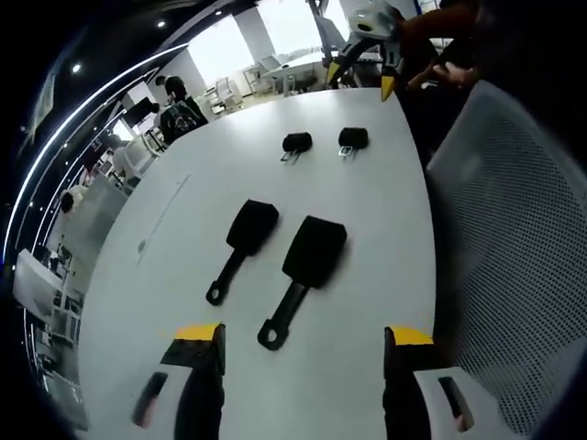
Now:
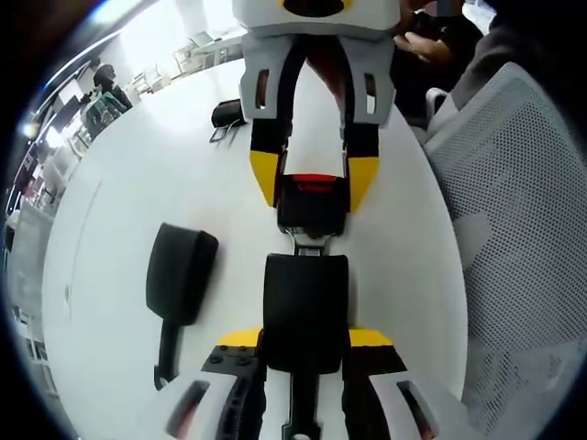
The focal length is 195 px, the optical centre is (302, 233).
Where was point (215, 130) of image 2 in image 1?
[285, 153]
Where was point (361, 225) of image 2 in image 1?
[364, 212]
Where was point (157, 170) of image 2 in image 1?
[242, 173]
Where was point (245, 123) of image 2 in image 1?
[306, 149]
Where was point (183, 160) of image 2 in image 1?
[262, 169]
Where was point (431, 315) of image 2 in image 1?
[405, 273]
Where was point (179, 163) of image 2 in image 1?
[259, 171]
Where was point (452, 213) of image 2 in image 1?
[442, 213]
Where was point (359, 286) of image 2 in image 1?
[355, 244]
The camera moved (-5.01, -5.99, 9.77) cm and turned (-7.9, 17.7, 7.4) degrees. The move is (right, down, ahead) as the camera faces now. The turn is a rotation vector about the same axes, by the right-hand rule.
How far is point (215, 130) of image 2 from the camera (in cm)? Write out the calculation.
In image 1: (285, 153)
Lens distortion: too large to triangulate
Estimated depth ≈ 20.5 cm
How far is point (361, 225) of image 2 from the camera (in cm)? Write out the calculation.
In image 1: (364, 212)
Lens distortion: small
With the camera's turn undone = (364, 212) rotated by (7.9, -17.7, -7.4) degrees = (298, 182)
Parallax in x = 298 - 361 = -63 px
Pixels from centre = 298 - 302 = -4 px
Depth = (focal length · move right - pixels from centre · move ahead) / parallax = (195 · (-5.01) - (-4) · 9.77) / (-63) = (-976.95 - (-39.08)) / (-63) = -937.87 / (-63) = 14.9 cm
